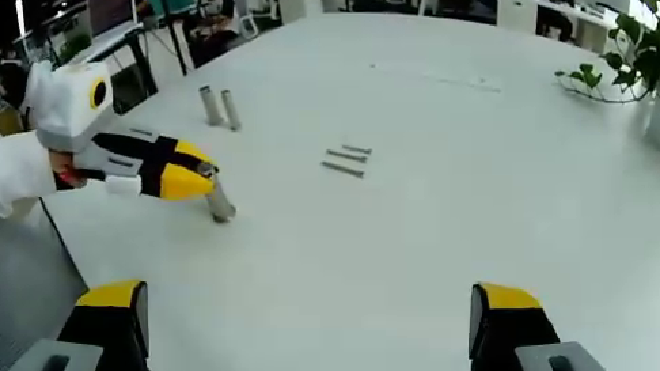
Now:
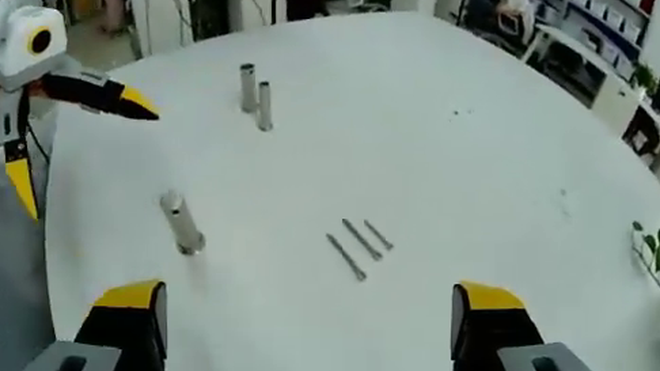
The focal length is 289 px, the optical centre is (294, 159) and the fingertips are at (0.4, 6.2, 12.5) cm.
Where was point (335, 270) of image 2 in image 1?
[337, 180]
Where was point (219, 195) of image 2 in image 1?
[226, 177]
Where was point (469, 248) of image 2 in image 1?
[427, 136]
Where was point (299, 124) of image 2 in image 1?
[260, 116]
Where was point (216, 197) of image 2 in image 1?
[225, 180]
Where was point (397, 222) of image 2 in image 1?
[366, 137]
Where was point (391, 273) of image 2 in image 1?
[380, 168]
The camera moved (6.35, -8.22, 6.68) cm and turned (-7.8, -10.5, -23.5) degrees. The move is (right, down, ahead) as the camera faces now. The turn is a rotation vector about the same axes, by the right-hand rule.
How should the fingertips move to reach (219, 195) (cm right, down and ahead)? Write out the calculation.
In image 1: (226, 177)
Lens distortion: small
Without the rotation = (226, 177) rotated by (7.8, 10.5, 23.5) degrees = (285, 121)
Shift in y = 121 - 195 = -74 px
Pixels from centre = 121 - 159 = -38 px
Depth = (focal length · move down - pixels from centre · move ahead) / shift = (289 · (-8.22) - (-38) · 6.68) / (-74) = (-2375.58 - (-253.84)) / (-74) = -2121.74 / (-74) = 28.7 cm
Right of the camera ≈ -7.7 cm
Down from the camera ≈ 3.6 cm
From the fingertips = (right, down, depth) - fingertips = (-7.7, 3.6, 28.7) - (0.4, 6.2, 12.5) = (-8.1, -2.6, 16.2) cm
Would closing now pinch that exact spot? no
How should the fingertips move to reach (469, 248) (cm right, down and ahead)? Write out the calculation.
In image 1: (427, 136)
Lens distortion: too large to triangulate
Depth by eye ≈ 23.9 cm
Right of the camera ≈ 17.4 cm
Down from the camera ≈ 8.7 cm
From the fingertips = (right, down, depth) - fingertips = (17.4, 8.7, 23.9) - (0.4, 6.2, 12.5) = (17.0, 2.5, 11.4) cm
Would closing now pinch that exact spot? no
